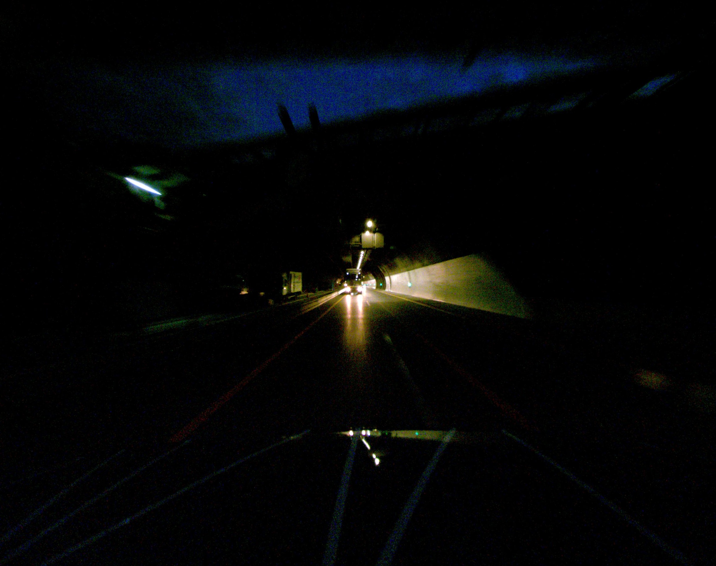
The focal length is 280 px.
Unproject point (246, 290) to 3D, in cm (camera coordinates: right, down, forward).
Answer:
(-725, 46, 1833)

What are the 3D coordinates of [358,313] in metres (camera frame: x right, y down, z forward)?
(0.04, 1.67, 15.40)

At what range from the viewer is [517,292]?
11.4 m

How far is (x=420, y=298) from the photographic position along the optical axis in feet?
88.8

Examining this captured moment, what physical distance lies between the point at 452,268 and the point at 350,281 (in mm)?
26603

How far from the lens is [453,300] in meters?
18.8

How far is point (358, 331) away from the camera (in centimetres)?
1005

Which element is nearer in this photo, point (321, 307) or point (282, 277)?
point (321, 307)

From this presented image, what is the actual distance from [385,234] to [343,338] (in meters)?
21.7

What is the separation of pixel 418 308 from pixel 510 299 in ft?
21.6

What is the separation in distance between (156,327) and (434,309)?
1408 centimetres

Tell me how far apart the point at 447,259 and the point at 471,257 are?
4.05m

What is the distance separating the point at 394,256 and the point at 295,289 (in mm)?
14197

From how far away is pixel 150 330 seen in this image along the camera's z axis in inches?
460

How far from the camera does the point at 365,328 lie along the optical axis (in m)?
10.7

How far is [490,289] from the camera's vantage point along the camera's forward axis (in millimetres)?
13804

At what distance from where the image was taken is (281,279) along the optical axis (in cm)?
2678

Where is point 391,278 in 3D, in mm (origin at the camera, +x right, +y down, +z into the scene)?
(6368, -857, 53417)

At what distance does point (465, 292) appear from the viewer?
17.1 metres
